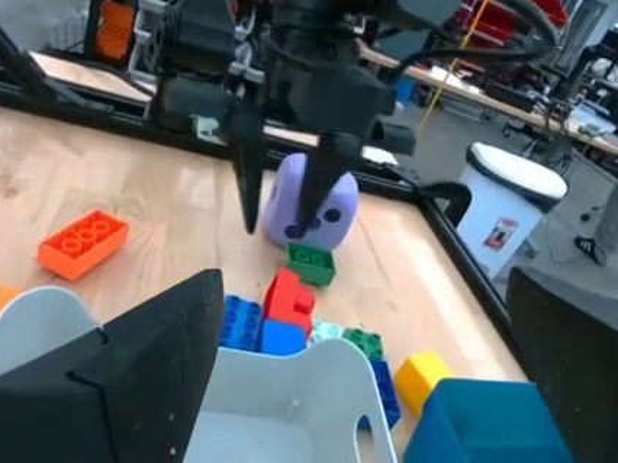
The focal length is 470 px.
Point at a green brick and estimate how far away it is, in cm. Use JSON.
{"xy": [311, 263], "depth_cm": 45.0}
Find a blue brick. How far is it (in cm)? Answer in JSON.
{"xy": [282, 341], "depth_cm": 33.5}
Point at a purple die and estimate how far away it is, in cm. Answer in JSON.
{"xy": [324, 237], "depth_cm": 47.3}
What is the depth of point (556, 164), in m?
2.896
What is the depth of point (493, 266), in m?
2.217
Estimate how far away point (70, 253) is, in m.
0.345
